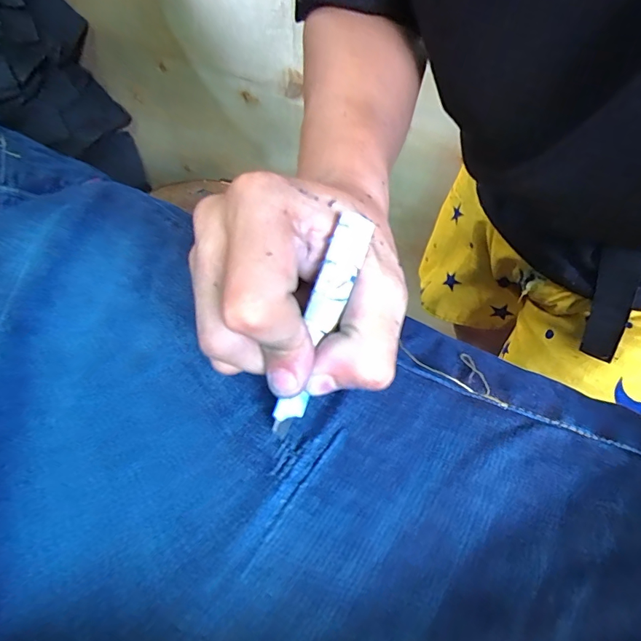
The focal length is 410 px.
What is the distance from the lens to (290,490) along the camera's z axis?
153mm

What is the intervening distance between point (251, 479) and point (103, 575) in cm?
5.6

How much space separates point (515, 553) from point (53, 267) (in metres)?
0.250

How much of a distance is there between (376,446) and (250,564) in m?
0.063

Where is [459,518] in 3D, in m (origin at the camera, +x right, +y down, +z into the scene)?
(0.050, 0.071, 0.147)

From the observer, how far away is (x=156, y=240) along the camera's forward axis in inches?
10.29

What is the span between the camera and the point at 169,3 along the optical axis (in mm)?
912

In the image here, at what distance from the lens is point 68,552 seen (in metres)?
0.141

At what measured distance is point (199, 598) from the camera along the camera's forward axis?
13.2cm

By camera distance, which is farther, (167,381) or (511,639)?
(167,381)

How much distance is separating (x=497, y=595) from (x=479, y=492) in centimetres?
3.3

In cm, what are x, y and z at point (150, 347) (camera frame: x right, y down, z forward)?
(-8.2, 1.3, 19.6)

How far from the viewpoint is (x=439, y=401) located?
0.598 ft

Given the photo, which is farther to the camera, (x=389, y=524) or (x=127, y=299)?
(x=127, y=299)

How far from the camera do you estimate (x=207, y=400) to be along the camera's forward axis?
178 mm

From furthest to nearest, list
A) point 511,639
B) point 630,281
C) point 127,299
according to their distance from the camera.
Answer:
point 630,281
point 127,299
point 511,639

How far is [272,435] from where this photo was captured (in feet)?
0.552

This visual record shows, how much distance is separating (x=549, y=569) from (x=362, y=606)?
6.3 centimetres

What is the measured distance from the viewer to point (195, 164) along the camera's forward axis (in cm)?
133.0

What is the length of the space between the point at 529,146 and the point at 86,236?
0.277 meters

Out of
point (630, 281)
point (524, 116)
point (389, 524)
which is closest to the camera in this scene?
point (389, 524)

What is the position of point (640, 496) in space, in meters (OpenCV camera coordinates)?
(0.118, 0.065, 0.151)

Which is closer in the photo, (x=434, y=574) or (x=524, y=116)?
(x=434, y=574)
